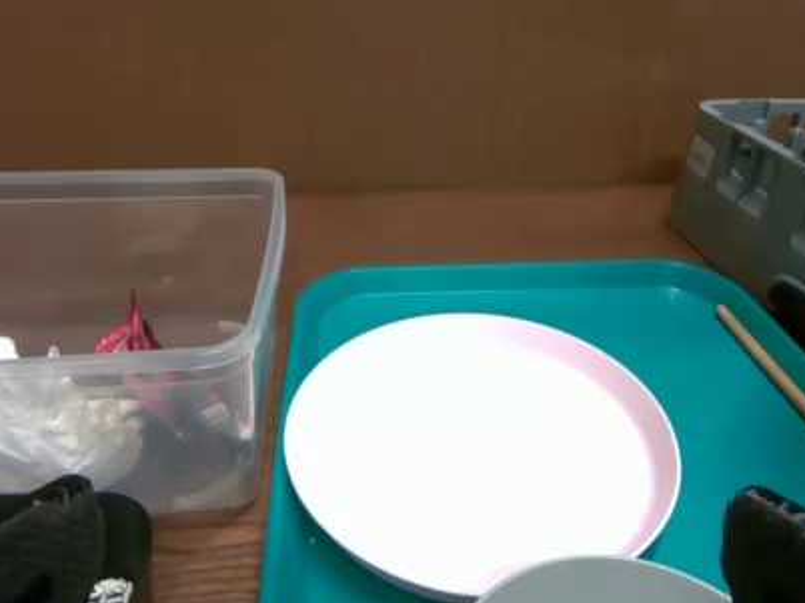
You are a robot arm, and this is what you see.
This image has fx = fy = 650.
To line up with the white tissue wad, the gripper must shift left.
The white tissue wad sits 244 mm from the camera.
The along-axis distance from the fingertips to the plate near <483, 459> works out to 176 mm.
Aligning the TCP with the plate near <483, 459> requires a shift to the right.
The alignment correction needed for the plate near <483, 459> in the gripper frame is 33 mm right and 144 mm down.
